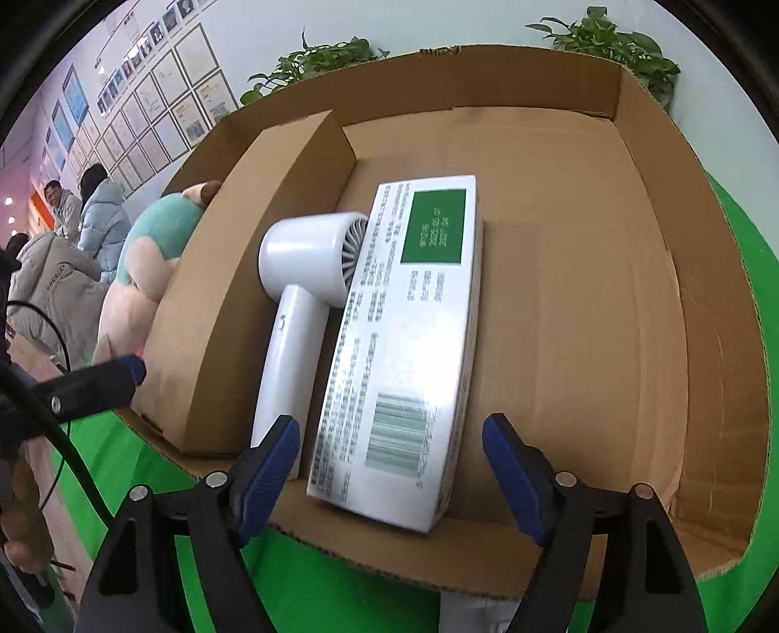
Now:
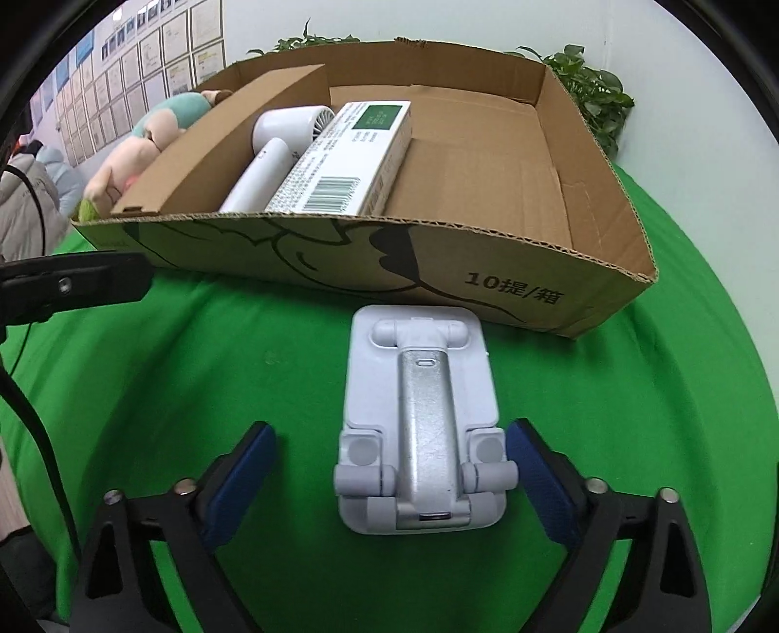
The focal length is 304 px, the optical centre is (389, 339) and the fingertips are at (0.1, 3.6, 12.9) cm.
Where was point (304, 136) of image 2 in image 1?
[331, 275]
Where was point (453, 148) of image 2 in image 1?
[537, 231]
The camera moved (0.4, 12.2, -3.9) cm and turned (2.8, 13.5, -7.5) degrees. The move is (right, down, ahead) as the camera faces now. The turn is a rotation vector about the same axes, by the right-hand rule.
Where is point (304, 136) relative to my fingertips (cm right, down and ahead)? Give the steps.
Match in image 1: (331, 275)
Lens distortion: too large to triangulate
Depth by eye: about 18.4 cm
Right of the camera: about -6.4 cm
Down from the camera: about -15.3 cm
Offset = (right, down, depth) - fingertips = (-6.4, -15.3, 18.4) - (0.1, 3.6, 12.9) = (-6.5, -18.9, 5.5) cm
Is that point where the fingertips would close? no
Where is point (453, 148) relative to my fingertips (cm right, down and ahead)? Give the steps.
Match in image 1: (537, 231)
Lens distortion: too large to triangulate
Depth by eye: about 22.5 cm
Right of the camera: about 5.7 cm
Down from the camera: about -16.8 cm
Offset = (right, down, depth) - fingertips = (5.7, -16.8, 22.5) - (0.1, 3.6, 12.9) = (5.6, -20.4, 9.6) cm
Is that point where the fingertips would close? no
